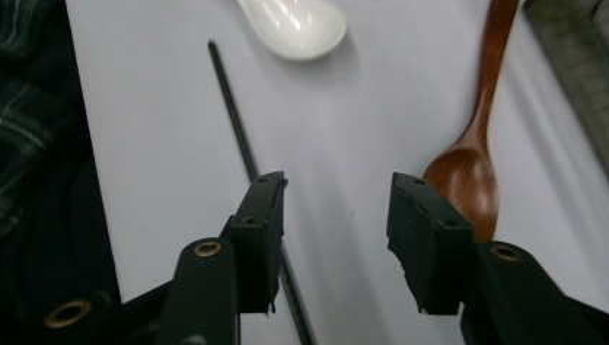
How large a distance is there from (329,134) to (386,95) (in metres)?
0.040

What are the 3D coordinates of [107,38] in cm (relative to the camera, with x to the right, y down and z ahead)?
(-11.2, -7.6, 17.8)

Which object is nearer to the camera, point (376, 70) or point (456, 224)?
point (456, 224)

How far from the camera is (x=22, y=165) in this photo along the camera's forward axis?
232mm

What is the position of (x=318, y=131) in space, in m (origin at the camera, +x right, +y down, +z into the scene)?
(0.007, -0.022, 0.171)

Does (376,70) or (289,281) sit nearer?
(289,281)

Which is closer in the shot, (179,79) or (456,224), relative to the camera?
(456,224)

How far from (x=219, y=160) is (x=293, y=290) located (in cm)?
7.5

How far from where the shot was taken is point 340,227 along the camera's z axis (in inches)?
6.26

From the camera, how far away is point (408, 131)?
0.566 ft

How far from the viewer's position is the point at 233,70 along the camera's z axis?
17.7cm

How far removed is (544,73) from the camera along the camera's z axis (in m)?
0.184

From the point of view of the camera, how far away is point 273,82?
17.7cm

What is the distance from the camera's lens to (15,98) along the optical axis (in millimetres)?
240

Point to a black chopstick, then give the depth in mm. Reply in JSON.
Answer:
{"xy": [233, 112], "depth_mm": 170}

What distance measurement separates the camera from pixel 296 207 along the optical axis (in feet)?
0.527

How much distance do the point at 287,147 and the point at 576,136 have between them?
0.530 feet

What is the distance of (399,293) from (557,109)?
0.139 metres
